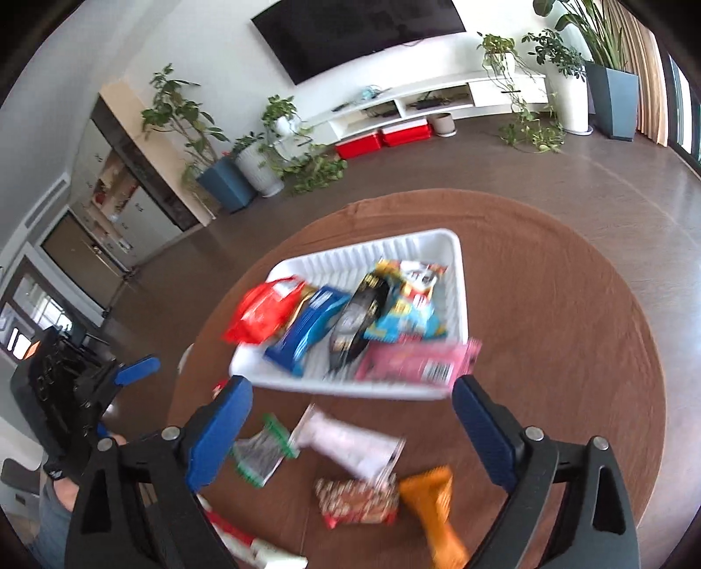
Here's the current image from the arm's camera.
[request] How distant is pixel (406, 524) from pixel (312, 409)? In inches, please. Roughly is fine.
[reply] 6
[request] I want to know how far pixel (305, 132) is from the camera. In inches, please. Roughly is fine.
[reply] 68
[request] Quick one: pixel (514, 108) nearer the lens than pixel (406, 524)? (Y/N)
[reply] N
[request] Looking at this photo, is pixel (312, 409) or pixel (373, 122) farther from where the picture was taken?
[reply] pixel (373, 122)
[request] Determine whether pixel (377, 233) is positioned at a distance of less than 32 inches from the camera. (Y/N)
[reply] Y
